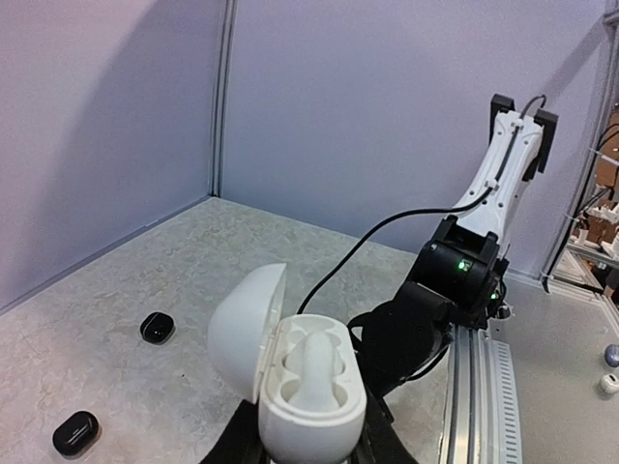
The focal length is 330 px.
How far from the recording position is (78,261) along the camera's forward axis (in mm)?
591

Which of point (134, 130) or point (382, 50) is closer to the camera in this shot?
point (134, 130)

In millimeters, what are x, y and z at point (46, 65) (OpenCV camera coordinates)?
(-452, -282, 400)

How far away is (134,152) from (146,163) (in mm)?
52

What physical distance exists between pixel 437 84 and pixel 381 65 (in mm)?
145

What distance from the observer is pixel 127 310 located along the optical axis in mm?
490

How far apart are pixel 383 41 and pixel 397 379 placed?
29.08 inches

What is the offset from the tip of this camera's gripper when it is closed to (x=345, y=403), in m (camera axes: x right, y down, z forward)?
(0.008, -0.014, -0.027)

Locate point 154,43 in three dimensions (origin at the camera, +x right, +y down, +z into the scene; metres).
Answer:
(-0.349, -0.422, 0.617)

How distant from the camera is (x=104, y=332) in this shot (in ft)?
1.43

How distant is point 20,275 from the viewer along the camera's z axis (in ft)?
1.49

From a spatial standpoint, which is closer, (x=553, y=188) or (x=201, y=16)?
(x=553, y=188)

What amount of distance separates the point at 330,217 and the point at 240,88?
0.46m

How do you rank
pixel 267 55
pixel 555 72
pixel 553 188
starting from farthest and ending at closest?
1. pixel 267 55
2. pixel 553 188
3. pixel 555 72

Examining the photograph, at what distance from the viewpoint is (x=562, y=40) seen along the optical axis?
1.741 feet

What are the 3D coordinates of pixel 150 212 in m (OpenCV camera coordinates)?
(-0.404, -0.040, 0.786)

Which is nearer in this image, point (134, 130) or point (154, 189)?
point (134, 130)

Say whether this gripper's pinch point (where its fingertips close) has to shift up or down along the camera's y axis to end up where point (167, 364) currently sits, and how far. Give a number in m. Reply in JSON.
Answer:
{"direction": "down", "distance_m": 0.142}

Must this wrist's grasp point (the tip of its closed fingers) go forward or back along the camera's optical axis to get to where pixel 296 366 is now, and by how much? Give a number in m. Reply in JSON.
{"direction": "back", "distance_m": 0.018}

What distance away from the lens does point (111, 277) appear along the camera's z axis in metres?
0.56

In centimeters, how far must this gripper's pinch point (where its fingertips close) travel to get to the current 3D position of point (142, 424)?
35.4

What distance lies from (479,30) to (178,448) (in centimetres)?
96.0

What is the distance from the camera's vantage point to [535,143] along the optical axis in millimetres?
320

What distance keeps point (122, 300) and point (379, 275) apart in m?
0.52

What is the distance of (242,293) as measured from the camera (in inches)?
3.29

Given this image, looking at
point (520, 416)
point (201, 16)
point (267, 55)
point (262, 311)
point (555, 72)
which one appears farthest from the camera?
point (267, 55)

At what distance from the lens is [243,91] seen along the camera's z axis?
2.913 ft
